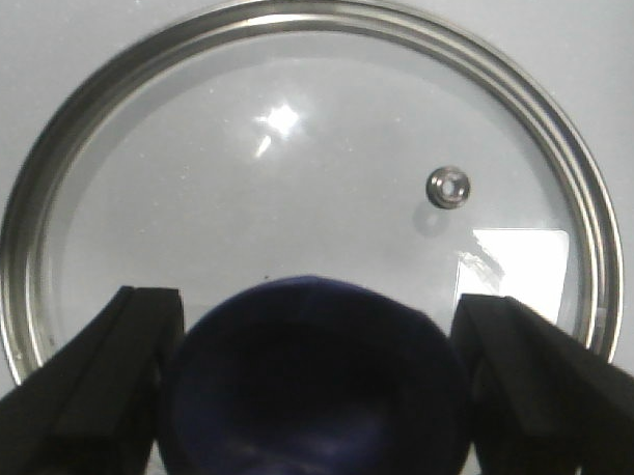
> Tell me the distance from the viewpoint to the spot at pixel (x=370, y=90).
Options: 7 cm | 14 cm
14 cm
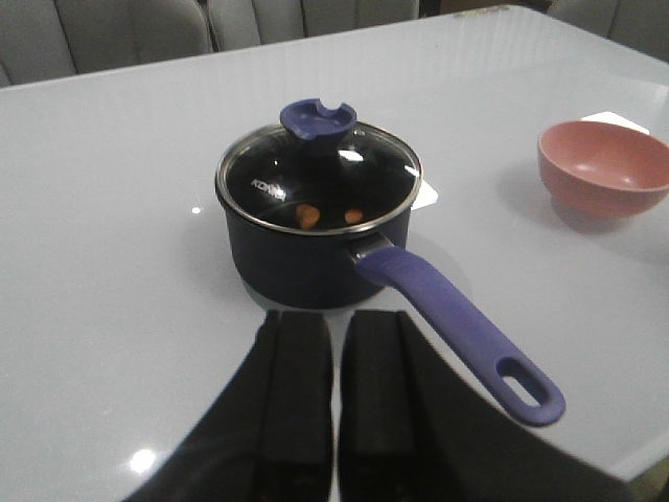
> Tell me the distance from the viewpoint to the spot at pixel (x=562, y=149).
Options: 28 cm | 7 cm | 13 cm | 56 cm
56 cm
